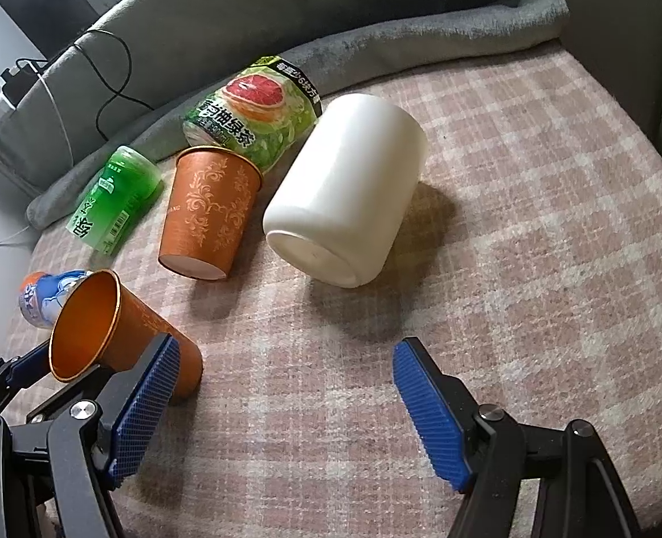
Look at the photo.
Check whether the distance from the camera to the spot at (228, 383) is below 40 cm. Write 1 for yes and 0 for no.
1
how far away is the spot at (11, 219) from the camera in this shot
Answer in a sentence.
In this image, the depth of the spot at (11, 219) is roughly 45.7 cm.
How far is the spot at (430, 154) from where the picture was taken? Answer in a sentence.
The spot at (430, 154) has a depth from the camera of 24.4 cm.
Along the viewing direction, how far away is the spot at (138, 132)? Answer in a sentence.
The image puts the spot at (138, 132) at a depth of 38.4 cm.
